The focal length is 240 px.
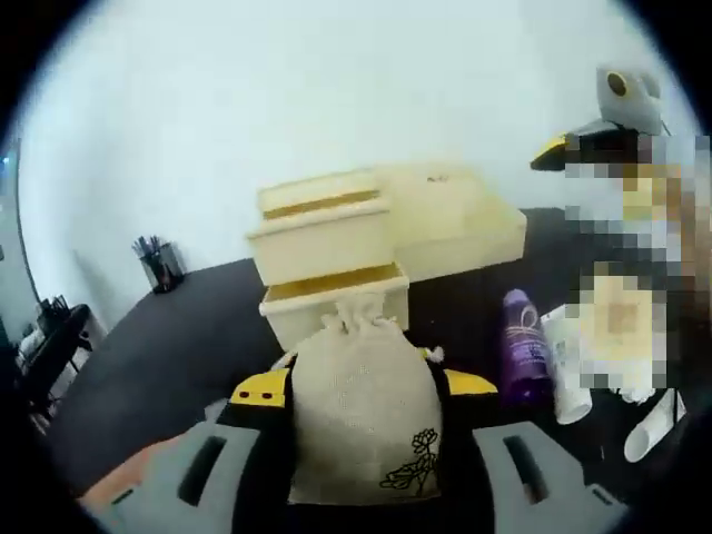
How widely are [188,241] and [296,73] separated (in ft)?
1.53

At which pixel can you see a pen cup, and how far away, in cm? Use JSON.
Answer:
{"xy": [161, 265], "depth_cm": 40.9}

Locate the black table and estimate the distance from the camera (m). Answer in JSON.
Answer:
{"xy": [178, 345], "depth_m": 0.231}

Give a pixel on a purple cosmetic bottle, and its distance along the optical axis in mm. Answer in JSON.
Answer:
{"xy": [523, 346], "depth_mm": 133}

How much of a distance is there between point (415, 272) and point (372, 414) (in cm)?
23.4

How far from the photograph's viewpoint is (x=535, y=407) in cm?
10.7

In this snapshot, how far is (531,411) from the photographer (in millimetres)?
107

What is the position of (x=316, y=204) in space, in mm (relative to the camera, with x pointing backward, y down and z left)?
(-244, -68, 48)

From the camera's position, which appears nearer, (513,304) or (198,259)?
(513,304)

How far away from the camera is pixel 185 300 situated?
35.0 cm

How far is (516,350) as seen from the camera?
0.440ft

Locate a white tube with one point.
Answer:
[567, 384]

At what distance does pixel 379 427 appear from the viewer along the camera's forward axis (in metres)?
0.07

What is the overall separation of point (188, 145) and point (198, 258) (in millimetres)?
284

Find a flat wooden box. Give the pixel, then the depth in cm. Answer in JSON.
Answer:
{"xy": [467, 216], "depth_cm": 39.6}

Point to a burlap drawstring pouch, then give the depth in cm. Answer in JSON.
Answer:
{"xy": [362, 417], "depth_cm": 7.2}

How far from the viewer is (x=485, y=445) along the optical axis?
46 millimetres

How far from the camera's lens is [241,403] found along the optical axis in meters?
0.07

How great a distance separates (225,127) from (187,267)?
14.36 inches

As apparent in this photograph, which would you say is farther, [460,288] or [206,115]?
[206,115]

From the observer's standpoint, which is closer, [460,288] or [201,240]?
[460,288]

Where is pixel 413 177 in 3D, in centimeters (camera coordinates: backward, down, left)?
(-44.0, -18.0, -10.5)

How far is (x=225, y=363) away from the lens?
202 millimetres
